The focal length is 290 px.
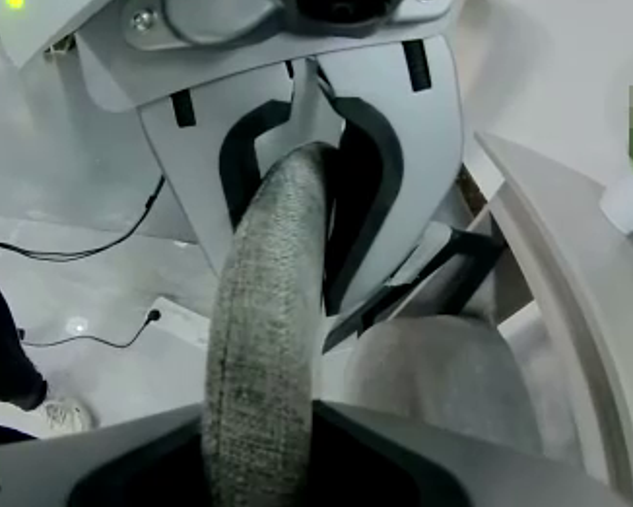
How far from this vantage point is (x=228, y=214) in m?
0.09

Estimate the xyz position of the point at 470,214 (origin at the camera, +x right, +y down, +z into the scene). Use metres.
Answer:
(0.605, -0.152, 1.097)

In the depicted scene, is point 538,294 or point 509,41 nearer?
point 538,294

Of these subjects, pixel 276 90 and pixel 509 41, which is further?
pixel 509 41

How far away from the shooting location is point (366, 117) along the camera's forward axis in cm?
8.2

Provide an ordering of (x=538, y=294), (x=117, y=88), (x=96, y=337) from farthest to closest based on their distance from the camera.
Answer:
(x=96, y=337) → (x=538, y=294) → (x=117, y=88)

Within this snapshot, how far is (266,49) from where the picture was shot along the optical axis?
0.06 m

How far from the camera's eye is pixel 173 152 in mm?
75

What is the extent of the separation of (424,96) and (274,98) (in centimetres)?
4.1

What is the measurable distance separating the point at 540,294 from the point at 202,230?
0.40 meters

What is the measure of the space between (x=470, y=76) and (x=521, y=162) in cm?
101.3

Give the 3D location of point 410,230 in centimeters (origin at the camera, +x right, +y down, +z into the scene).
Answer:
(3.2, -0.8, 9.7)

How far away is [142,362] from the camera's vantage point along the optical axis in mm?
717

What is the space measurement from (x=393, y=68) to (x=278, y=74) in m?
0.03

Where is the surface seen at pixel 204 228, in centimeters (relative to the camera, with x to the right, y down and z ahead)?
(-3.5, -0.8, 8.8)

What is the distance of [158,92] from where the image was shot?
0.07 meters

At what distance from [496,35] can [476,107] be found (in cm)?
30.1

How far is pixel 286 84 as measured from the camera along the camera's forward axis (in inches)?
2.83

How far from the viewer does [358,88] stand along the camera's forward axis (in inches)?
2.93

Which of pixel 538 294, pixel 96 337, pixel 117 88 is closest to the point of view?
pixel 117 88

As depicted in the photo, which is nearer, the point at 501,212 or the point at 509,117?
the point at 501,212

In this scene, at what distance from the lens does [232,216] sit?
86 millimetres

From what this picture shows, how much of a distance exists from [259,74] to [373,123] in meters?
0.04
